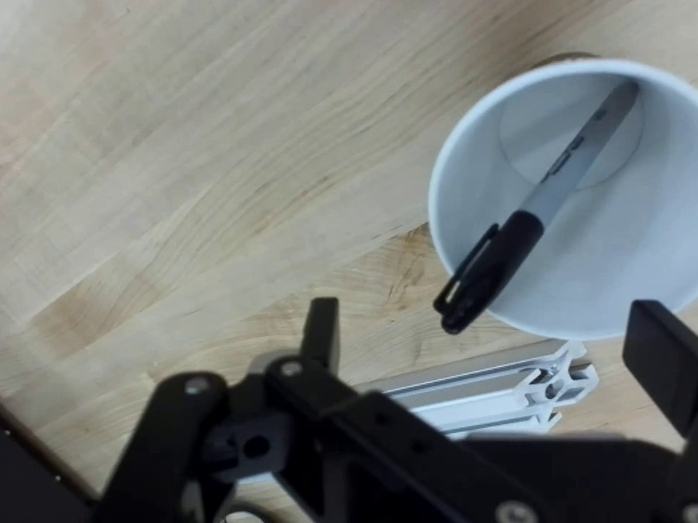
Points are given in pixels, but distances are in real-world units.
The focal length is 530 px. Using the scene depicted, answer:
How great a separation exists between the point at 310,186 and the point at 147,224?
0.123 m

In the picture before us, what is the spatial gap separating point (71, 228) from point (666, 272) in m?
0.364

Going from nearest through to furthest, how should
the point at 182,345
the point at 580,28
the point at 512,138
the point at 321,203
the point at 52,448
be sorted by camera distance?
the point at 580,28 < the point at 512,138 < the point at 321,203 < the point at 182,345 < the point at 52,448

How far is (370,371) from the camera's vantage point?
1.179 feet

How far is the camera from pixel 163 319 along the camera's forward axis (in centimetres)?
39.9

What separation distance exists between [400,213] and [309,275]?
0.250ft

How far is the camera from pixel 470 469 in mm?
76

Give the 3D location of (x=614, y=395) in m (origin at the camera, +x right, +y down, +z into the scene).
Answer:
(0.157, 0.080, 0.306)

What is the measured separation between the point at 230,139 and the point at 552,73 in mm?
207

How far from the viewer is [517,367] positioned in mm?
300

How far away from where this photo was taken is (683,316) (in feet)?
0.880

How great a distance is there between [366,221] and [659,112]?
15.4 cm

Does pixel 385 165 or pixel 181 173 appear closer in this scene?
pixel 385 165

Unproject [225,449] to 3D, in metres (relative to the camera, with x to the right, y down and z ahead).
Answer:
(-0.025, 0.038, 0.110)

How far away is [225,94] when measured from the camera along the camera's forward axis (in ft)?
0.957

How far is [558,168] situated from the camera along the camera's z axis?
0.190 m

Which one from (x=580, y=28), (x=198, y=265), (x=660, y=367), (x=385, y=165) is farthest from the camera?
(x=198, y=265)

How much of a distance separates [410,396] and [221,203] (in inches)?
6.52

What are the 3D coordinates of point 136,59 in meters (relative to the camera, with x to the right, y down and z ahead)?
(-0.115, -0.110, 0.299)

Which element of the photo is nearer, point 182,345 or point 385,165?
point 385,165

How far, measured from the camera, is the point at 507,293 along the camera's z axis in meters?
0.185

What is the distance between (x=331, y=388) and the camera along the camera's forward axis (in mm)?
108

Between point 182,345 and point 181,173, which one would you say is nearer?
point 181,173
